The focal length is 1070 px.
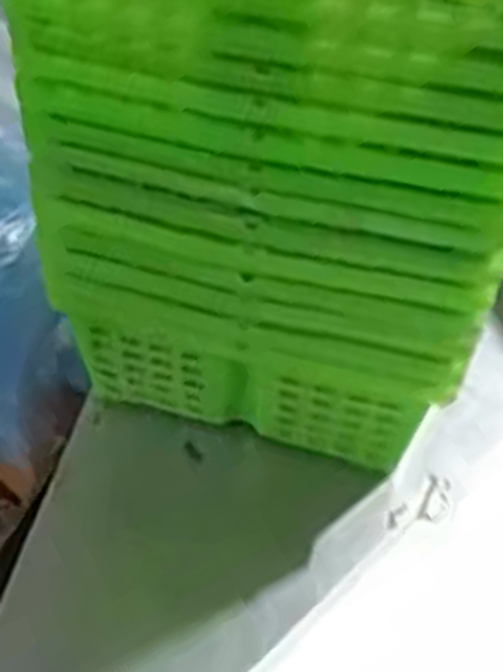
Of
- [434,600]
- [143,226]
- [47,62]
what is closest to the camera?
[47,62]

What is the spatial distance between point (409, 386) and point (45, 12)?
0.806 feet

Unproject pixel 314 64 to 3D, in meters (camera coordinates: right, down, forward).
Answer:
(0.022, -0.098, 0.386)

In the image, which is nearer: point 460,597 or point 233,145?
point 233,145

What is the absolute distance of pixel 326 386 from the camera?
1.764 feet

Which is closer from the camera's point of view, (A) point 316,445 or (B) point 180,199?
(B) point 180,199

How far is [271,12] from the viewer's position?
0.373 m

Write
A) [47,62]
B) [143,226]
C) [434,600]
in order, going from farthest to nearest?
[434,600] → [143,226] → [47,62]

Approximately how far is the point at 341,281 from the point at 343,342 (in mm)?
42

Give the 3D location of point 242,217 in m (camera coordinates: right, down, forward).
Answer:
(-0.004, -0.051, 0.456)

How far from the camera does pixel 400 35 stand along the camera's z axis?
0.369m

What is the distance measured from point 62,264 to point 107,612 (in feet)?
0.667

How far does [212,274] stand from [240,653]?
0.187m

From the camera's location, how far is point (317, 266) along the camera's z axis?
0.467 m

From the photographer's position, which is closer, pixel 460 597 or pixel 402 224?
pixel 402 224

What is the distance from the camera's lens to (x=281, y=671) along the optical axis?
0.518m

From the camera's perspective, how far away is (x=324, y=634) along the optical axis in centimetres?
53.2

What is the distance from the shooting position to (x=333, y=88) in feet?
1.289

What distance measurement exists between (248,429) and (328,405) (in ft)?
0.238

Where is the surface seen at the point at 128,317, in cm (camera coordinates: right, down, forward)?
(-6.2, -0.9, 53.1)

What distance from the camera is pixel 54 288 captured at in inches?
20.78

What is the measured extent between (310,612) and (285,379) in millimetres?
115

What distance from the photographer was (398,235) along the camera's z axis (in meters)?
0.442
